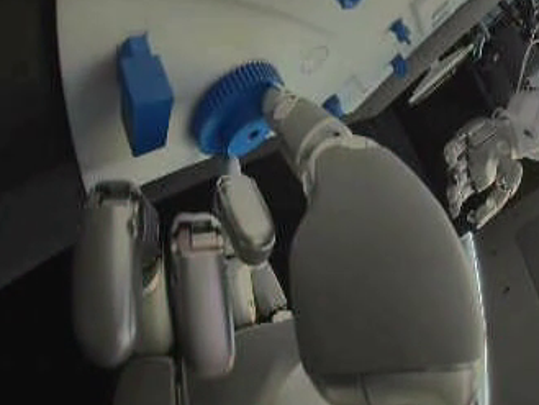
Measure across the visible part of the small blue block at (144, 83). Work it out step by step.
Actual size ≈ 3.3 cm
Opposite edges: (138, 36), (153, 149)
Apparent size = √((153 - 138)² + (149 - 36)²) = 114 px
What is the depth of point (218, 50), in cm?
9.2
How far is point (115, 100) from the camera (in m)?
0.07
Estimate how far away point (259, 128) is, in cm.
13.6
